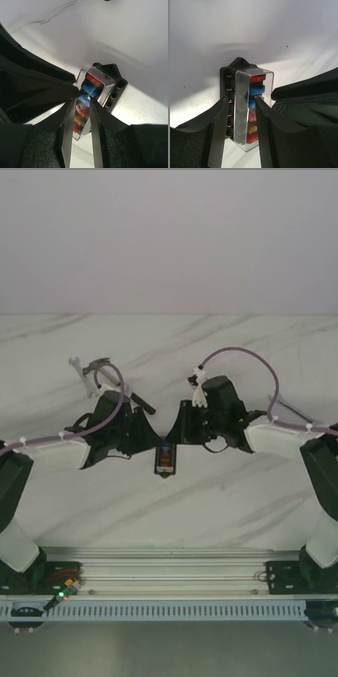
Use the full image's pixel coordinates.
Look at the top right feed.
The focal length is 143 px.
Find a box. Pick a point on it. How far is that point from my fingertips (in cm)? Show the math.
Where the fingertips would meet: at (235, 98), depth ≈ 15.0 cm
Box: at (245, 109), depth ≈ 15.8 cm
Ahead = object depth − fingertip depth = 15.8 − 15.0 = 0.8 cm
Right of the fingertips ≈ 1.0 cm
Down from the fingertips ≈ 1.4 cm
Total distance = √(ahead² + right² + down²) = √(0.8² + 1.0² + 1.4²) = 1.9 cm
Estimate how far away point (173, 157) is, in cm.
4.4
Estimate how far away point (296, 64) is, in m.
0.26
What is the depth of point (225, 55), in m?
0.16
